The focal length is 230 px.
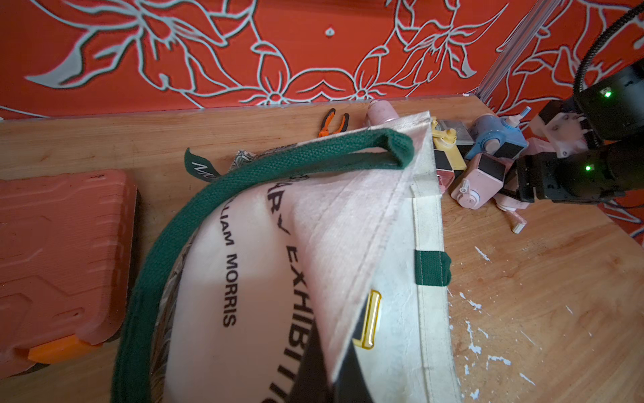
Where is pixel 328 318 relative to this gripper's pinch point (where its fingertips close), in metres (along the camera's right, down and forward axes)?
(0.001, -0.009, -0.015)

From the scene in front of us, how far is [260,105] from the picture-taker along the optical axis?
1.692ft

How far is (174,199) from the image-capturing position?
339 mm

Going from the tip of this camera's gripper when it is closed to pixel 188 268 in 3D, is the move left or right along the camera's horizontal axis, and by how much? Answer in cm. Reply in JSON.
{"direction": "left", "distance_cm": 8.1}

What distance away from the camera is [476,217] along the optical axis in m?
0.421

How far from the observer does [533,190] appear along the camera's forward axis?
1.192ft

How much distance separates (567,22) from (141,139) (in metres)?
0.977

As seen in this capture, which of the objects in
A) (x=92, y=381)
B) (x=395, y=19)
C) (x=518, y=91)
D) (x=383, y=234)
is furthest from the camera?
(x=518, y=91)

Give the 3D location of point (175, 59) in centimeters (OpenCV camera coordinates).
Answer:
(-27.1, -22.8, 40.6)

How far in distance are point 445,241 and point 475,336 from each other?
0.130m

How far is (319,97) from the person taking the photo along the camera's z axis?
1.848 feet

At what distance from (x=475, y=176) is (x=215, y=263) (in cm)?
41.6

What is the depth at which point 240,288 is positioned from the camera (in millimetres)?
120

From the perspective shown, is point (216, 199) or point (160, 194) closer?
point (216, 199)

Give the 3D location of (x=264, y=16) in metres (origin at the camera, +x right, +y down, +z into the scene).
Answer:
(-0.111, -0.299, 0.404)

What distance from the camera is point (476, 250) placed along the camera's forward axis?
38.0 centimetres

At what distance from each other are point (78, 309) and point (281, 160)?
0.239 meters

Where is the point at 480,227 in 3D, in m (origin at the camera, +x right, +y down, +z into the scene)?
(0.282, 0.055, 0.409)

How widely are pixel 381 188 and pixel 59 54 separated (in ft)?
1.787

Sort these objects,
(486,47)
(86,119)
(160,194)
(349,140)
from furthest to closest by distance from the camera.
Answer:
(486,47) > (86,119) > (160,194) > (349,140)

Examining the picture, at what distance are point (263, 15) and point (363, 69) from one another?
0.826ft

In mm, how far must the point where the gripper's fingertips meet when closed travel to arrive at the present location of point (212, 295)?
67

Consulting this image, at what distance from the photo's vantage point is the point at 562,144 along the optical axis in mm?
332

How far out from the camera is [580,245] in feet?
1.395

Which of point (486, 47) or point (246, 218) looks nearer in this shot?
point (246, 218)

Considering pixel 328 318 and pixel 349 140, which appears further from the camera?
pixel 349 140

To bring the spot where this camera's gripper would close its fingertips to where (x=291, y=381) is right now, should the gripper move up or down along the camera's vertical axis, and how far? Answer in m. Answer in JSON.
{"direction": "down", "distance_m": 0.020}
